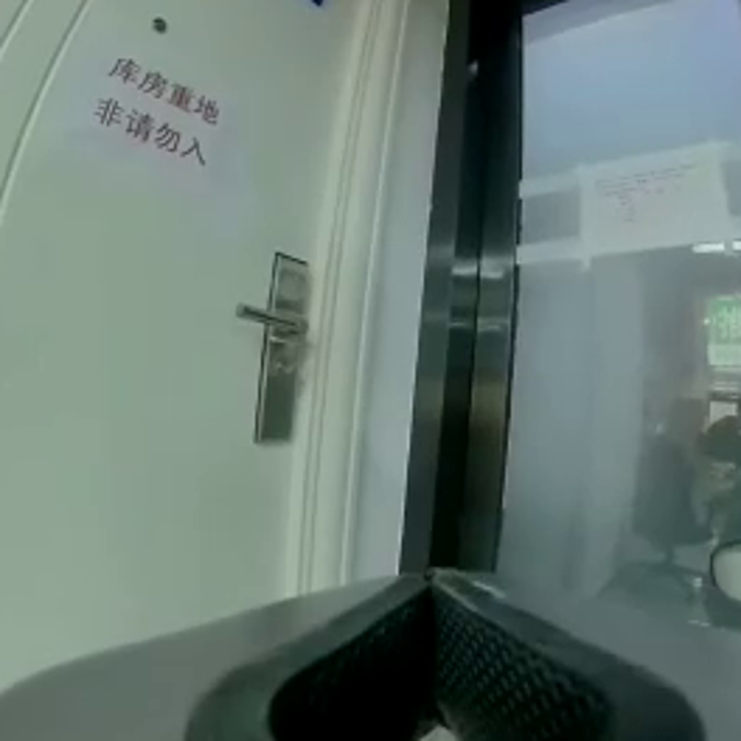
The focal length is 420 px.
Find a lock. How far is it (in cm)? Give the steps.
Location: (282, 343)
Edges: (266, 442), (277, 254)
Size in the image = √((277 − 266)² + (442 − 254)²) = 188 px
True size ≈ 32.8 cm
Distance = focal length × true size / size in the image = 420 × 32.8 / 188 = 73.3 cm
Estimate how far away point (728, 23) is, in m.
0.705
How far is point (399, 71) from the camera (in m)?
0.871
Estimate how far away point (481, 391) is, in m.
1.017
